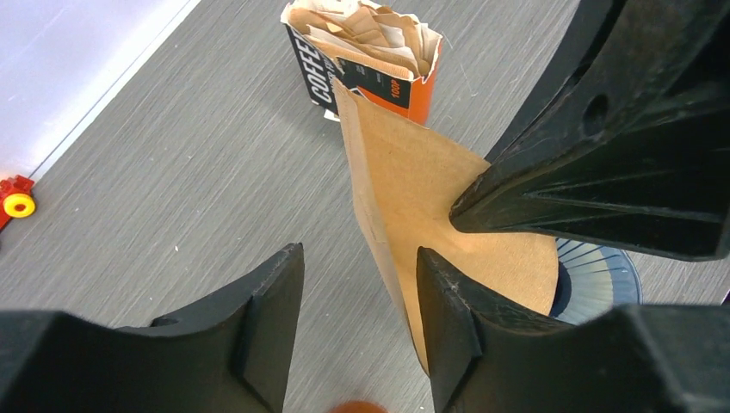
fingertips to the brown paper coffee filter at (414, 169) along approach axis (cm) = 1.7
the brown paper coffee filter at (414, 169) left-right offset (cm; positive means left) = -2.1
